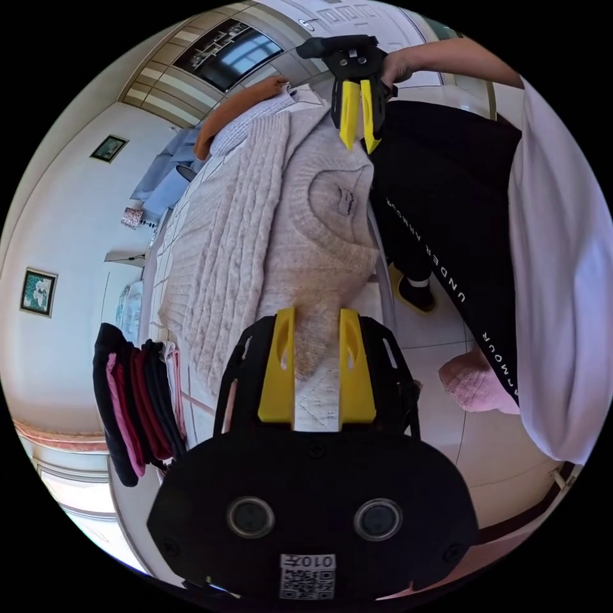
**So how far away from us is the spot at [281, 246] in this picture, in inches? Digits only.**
7.8

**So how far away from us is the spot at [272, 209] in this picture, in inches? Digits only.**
7.8

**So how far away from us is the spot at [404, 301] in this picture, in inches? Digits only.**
24.7

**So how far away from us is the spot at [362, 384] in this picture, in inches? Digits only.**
2.9

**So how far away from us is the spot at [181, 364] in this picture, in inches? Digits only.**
13.8

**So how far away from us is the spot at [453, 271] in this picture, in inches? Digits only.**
6.7

